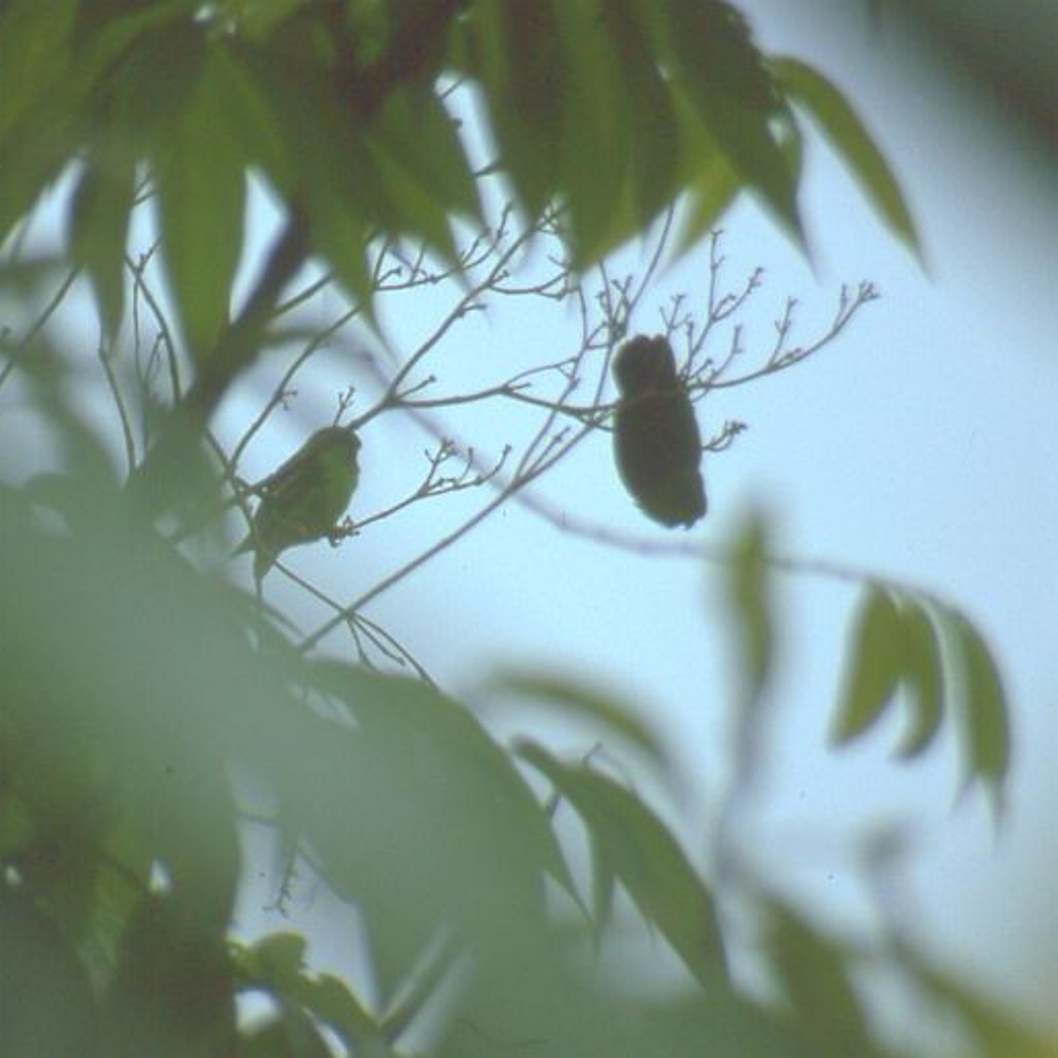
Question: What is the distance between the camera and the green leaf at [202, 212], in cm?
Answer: That's 145.3cm.

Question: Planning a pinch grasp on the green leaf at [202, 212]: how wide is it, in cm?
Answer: Best guess: 4.6cm.

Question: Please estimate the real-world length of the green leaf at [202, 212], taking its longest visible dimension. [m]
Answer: Probably 0.160m.

